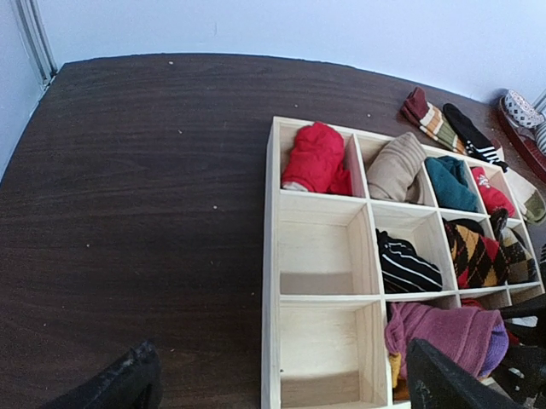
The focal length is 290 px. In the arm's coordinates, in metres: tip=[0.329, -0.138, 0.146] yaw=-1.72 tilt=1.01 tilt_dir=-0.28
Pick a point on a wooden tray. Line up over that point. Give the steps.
Wooden tray: at (325, 360)
Going straight down, the gripper lands at: (249, 365)
Gap right in the picture ≈ 0.064 m
Gap up in the picture ≈ 0.006 m
Picture right, in the arm's axes = (cos(yaw), sin(yaw)) = (cos(-1.72), sin(-1.72)) = (-0.149, -0.989)
Picture up, in the arm's axes = (-sin(yaw), cos(yaw)) = (0.989, -0.149)
Move = gap right × picture right + gap up × picture up = 0.064 × (-0.149, -0.989) + 0.006 × (0.989, -0.149) = (-0.004, -0.064) m
Goal = tip + move = (0.329, -0.138) + (-0.004, -0.064) = (0.325, -0.202) m
Length of the move = √((-0.004)² + (-0.064)²) = 0.064 m
Lined up already (within 0.02 m)? 0.064 ≥ 0.02, so no
